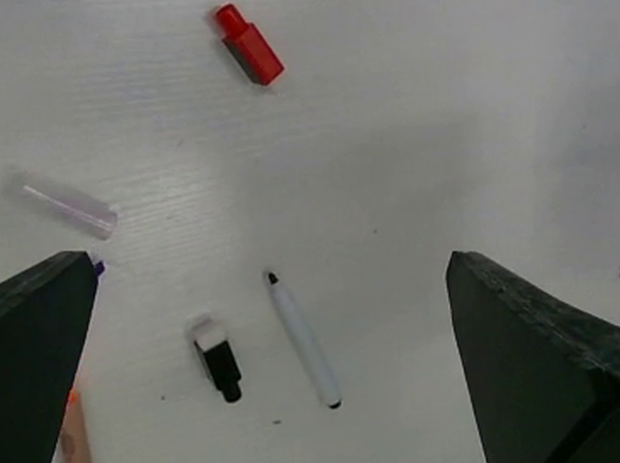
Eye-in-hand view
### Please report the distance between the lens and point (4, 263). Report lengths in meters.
0.247 meters.

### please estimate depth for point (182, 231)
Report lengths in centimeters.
27.9 centimeters.

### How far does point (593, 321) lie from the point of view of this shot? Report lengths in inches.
4.0 inches.

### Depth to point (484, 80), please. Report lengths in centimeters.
33.9 centimeters.

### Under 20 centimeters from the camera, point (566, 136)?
Nope.

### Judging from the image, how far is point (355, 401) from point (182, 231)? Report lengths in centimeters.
14.4 centimeters.

